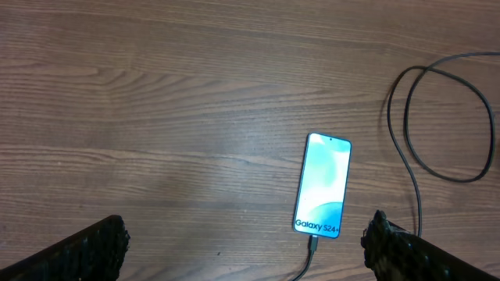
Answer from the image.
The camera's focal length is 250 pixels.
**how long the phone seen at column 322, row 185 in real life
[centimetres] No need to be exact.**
about 16 cm

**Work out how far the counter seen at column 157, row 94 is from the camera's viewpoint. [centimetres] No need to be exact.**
about 39 cm

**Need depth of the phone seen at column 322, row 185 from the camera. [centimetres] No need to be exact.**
about 40 cm

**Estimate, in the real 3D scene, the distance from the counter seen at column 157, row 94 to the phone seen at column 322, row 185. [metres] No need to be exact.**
about 0.29 m

